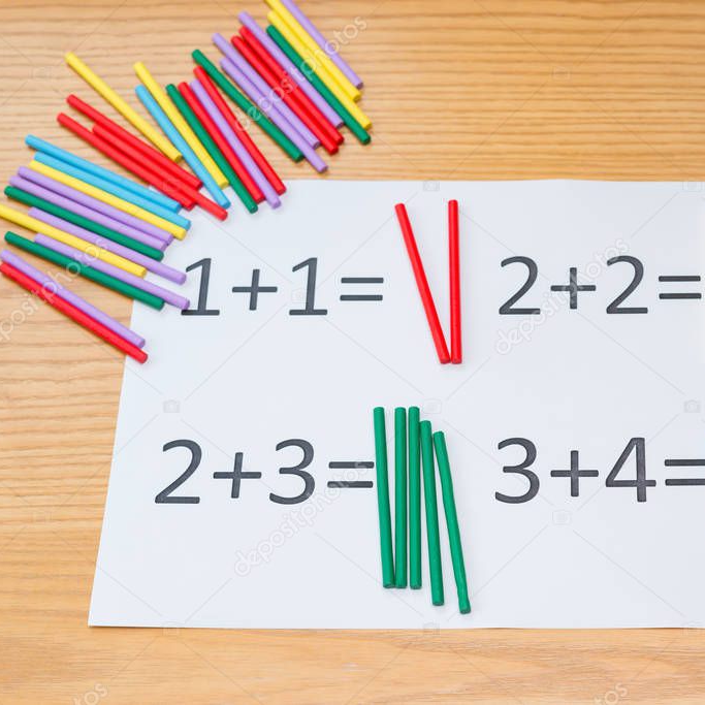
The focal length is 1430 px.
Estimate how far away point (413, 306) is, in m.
0.650
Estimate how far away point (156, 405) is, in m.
0.630
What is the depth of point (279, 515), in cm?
61.0
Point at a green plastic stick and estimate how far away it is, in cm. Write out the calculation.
Position in the image: (431, 514)
Endpoints: (425, 421), (438, 603)
Apparent span = sqrt((438 - 425)**2 + (603 - 421)**2) = 182 px
Physical span ~ 7.7 cm
Distance = focal length * physical span / apparent span = 1430 * 7.7 / 182 = 60.5 cm
